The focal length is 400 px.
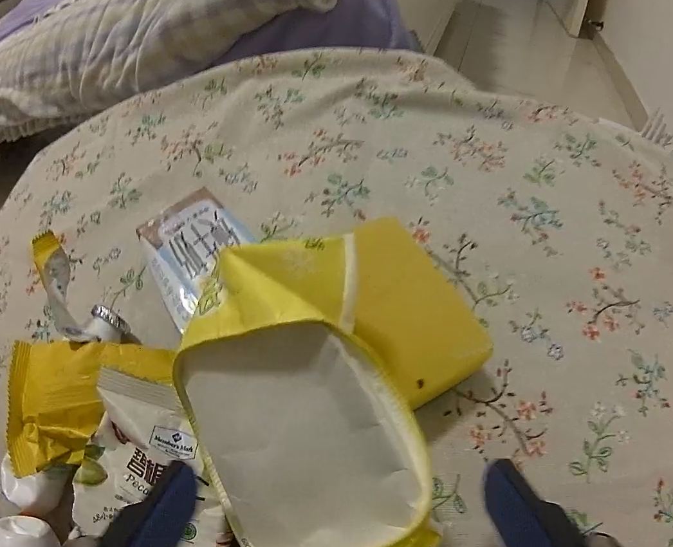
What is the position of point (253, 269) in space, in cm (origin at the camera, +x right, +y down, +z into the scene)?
(-2.1, -0.1, 10.0)

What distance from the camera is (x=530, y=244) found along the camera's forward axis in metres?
0.23

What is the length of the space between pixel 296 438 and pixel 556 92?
135.6cm

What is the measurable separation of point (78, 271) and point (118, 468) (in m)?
0.16

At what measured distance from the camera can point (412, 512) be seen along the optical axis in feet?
0.28

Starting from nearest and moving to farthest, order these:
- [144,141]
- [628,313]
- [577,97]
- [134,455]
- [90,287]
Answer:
[134,455], [628,313], [90,287], [144,141], [577,97]

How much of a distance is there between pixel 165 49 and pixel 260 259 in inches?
16.88

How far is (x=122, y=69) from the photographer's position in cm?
43.0

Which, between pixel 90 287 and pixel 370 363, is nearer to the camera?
pixel 370 363

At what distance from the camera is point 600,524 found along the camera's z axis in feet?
0.42

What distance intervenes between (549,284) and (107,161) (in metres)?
0.35

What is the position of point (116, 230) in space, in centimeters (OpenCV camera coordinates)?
(-15.4, -3.7, 25.0)

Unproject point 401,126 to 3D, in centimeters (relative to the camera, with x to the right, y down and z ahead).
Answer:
(4.8, -11.4, 28.7)

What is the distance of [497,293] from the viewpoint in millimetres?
206

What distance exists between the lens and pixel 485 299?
0.20 meters

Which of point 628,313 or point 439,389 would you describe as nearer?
point 439,389

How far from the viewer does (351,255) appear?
12.1cm

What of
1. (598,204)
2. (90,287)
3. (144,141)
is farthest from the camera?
(144,141)

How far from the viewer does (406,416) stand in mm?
93

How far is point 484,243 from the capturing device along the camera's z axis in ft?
0.74

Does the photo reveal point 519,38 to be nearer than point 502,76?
No

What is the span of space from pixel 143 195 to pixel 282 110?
124 mm

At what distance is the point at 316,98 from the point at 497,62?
1.18m
